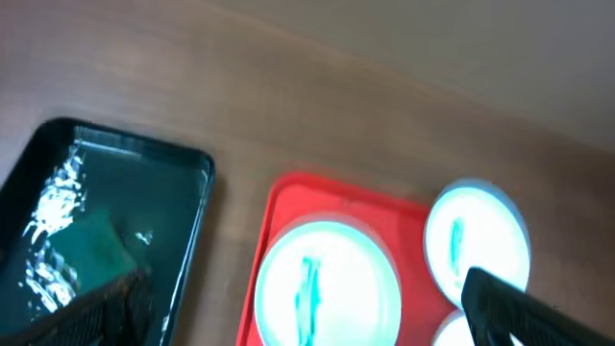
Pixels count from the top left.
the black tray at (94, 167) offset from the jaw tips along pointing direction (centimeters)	25.3
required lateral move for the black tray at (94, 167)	left
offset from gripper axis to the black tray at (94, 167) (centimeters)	left 24.8, then down 7.9
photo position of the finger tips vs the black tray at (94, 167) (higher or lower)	lower
